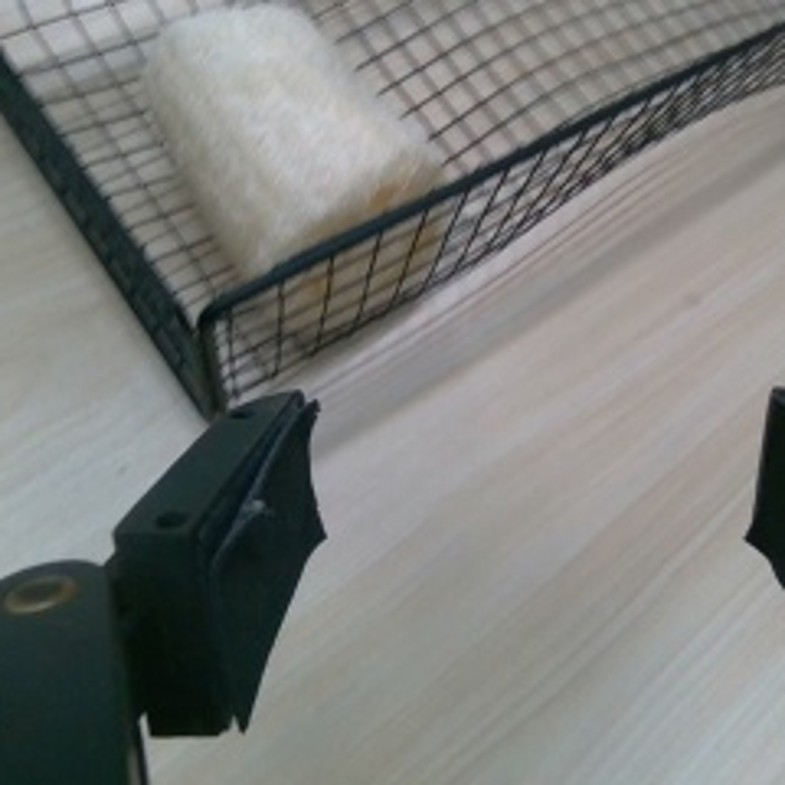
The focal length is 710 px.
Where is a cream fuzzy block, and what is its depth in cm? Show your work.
Pixel: (296, 155)
Endpoints: (178, 169), (357, 79)
Span in pixels = sqrt((357 - 178)^2 + (169 - 79)^2) = 200 px
Physical span ≈ 5.4 cm
Depth = focal length * physical span / span in pixels = 710 * 5.4 / 200 = 19.2 cm
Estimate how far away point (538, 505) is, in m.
0.23
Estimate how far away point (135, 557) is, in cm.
6.7
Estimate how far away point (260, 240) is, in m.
0.18
